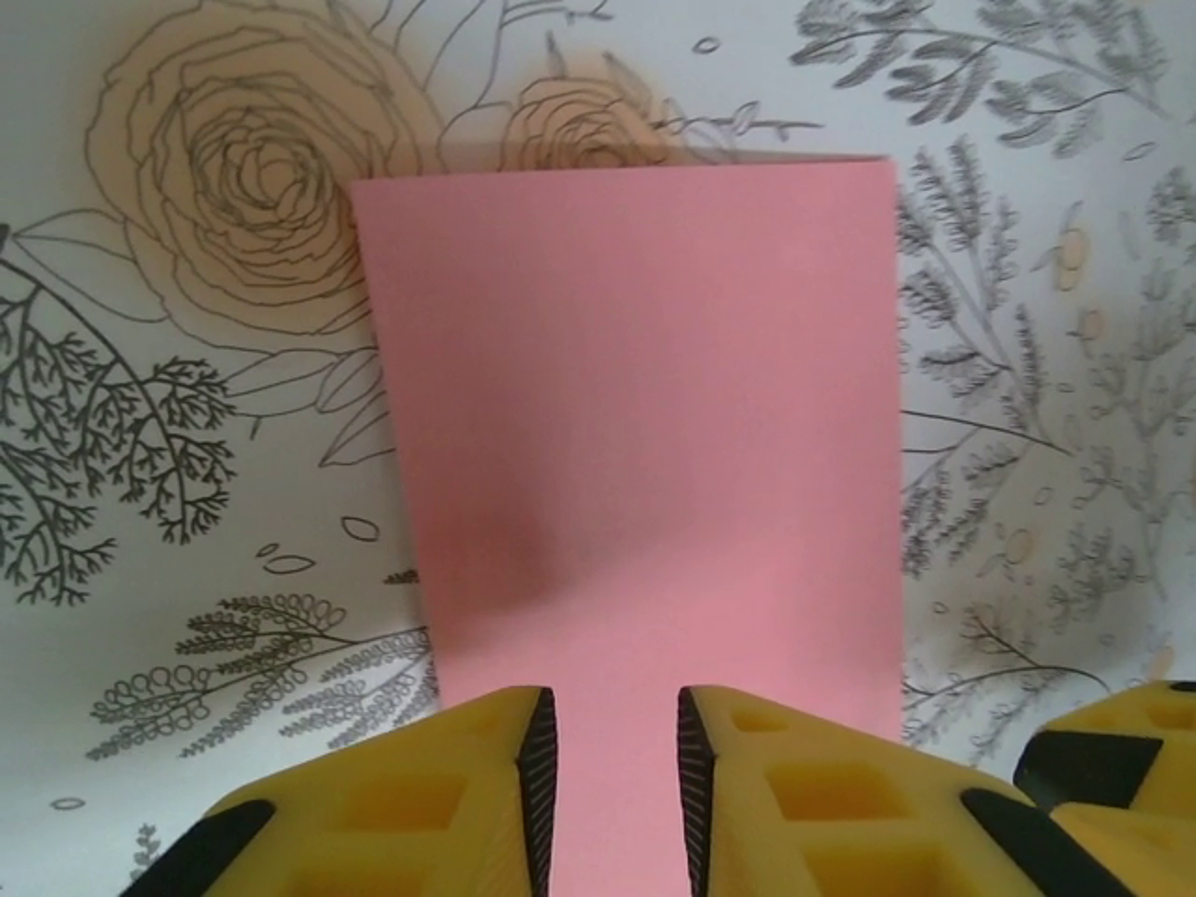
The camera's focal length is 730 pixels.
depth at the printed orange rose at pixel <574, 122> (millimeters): 104
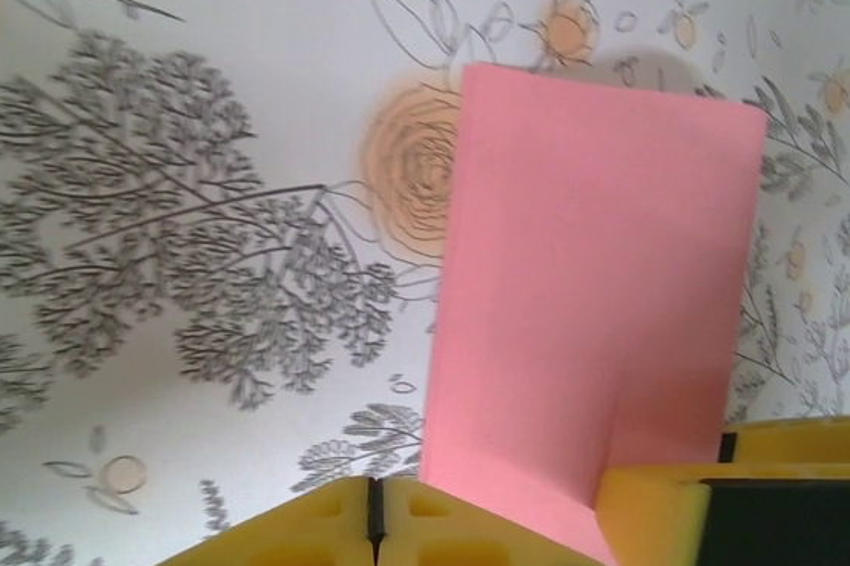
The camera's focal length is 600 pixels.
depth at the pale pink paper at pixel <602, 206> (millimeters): 156
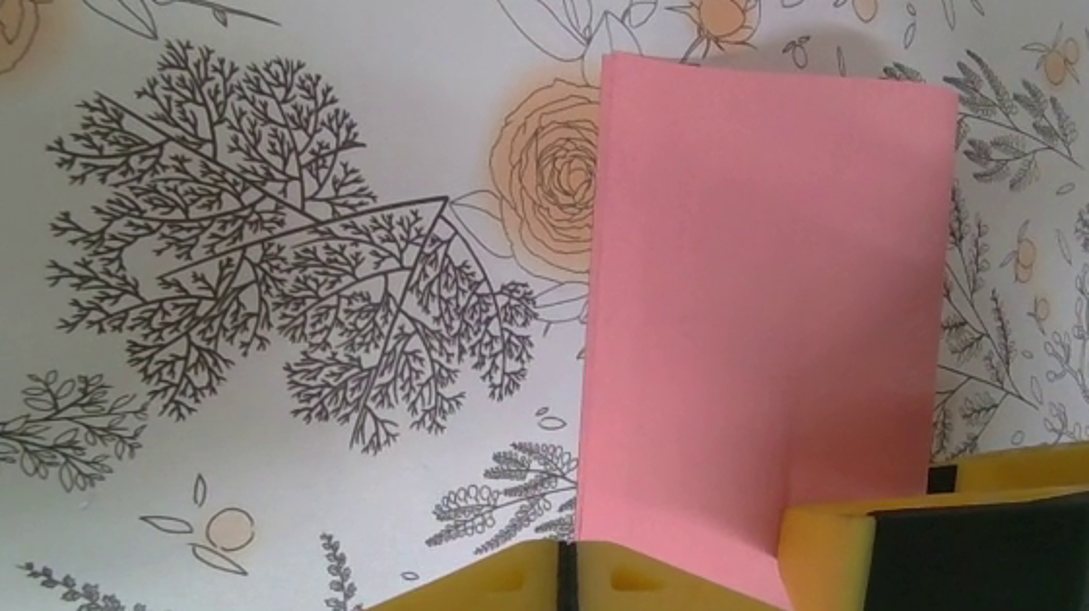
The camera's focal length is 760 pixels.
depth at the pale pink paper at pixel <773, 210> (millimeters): 168
